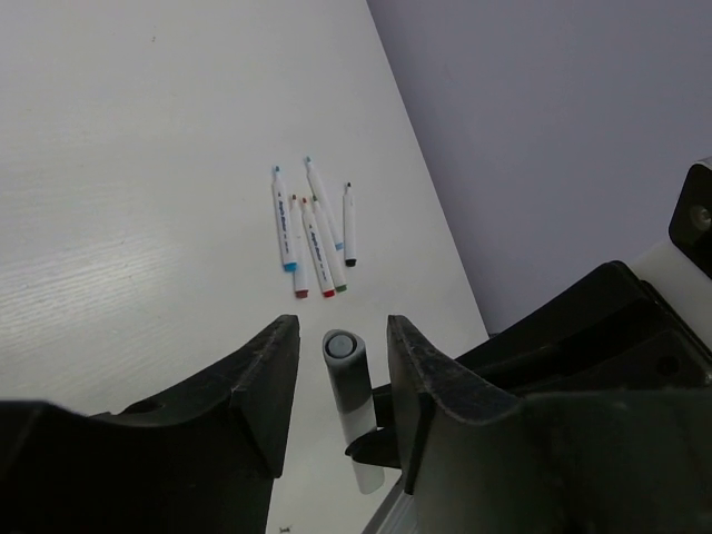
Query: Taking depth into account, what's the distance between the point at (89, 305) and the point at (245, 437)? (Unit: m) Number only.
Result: 0.260
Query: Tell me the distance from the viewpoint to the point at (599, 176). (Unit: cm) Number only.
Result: 66.6
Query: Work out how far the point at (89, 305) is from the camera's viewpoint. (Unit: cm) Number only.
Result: 28.6
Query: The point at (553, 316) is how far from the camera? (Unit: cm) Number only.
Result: 17.3
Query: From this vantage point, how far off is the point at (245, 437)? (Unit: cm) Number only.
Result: 8.0
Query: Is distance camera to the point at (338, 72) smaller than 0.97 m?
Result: yes
